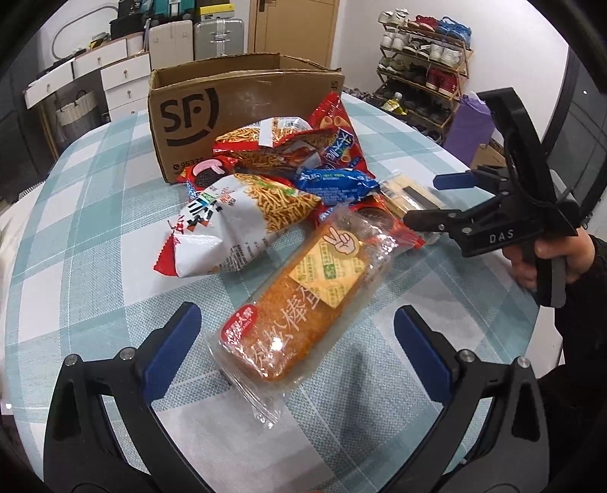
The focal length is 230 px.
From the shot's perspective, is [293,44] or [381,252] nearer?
[381,252]

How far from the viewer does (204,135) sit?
24.8 centimetres

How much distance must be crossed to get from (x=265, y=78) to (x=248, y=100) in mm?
34

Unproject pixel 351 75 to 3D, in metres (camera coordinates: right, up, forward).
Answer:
(0.740, 2.273, 2.574)

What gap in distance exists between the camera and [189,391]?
0.446 feet

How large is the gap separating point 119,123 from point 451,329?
77.7 centimetres

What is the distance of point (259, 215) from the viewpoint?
0.164 metres

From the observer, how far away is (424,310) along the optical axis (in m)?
0.190

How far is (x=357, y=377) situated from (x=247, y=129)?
238 mm

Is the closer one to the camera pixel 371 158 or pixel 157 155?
pixel 157 155

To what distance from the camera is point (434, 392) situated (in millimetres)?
64

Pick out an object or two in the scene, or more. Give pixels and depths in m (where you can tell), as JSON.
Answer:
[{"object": "open cardboard box", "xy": [242, 109], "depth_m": 0.247}, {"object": "white noodle-snack bag", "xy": [235, 223], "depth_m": 0.161}, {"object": "orange bread packet", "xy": [303, 303], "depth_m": 0.139}, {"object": "checked tablecloth", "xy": [95, 212]}]

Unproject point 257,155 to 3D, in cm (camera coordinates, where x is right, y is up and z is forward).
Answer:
(-3.7, 7.9, 20.4)

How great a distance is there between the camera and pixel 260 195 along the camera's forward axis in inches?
6.48

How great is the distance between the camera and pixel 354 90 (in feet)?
8.532

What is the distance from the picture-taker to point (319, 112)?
0.280 metres

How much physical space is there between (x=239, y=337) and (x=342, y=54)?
3.639 metres

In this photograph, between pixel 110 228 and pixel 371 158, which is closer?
pixel 110 228
